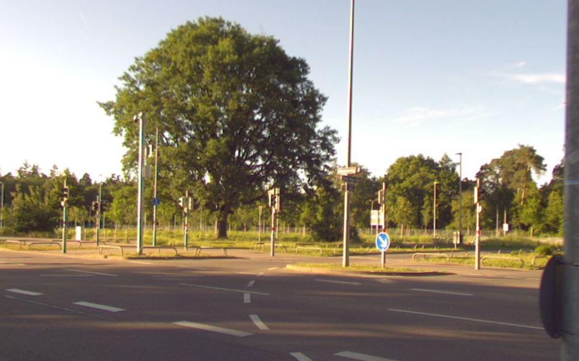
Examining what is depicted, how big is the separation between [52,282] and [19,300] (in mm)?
3598

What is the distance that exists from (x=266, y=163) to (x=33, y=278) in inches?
1604

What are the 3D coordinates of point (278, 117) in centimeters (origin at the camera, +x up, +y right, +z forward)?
(497, -92, 4871)

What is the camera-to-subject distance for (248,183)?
5686 cm

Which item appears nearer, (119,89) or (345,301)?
(345,301)

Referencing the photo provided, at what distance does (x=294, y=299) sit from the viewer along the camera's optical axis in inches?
455

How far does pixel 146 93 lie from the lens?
54.1m

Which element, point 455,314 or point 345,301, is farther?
point 345,301

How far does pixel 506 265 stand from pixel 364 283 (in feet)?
44.0

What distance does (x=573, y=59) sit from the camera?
4370 millimetres

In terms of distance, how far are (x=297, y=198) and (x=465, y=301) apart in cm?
3991

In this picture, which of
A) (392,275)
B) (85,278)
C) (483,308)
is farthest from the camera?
(392,275)

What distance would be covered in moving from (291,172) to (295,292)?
1732 inches

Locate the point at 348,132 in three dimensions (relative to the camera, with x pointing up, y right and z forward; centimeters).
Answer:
(160, 200, 2055)

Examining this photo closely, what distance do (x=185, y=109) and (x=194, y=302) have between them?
4051 cm

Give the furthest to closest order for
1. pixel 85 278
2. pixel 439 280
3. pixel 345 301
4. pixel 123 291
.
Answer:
pixel 439 280 → pixel 85 278 → pixel 123 291 → pixel 345 301

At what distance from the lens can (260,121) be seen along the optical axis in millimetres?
50711

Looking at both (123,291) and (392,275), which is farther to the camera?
(392,275)

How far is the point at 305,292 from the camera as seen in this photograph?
1274cm

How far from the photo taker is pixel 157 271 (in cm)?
1820

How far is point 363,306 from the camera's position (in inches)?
409

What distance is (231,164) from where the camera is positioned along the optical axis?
48538 millimetres

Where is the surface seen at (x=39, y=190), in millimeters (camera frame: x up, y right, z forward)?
(-879, -24347, 57162)
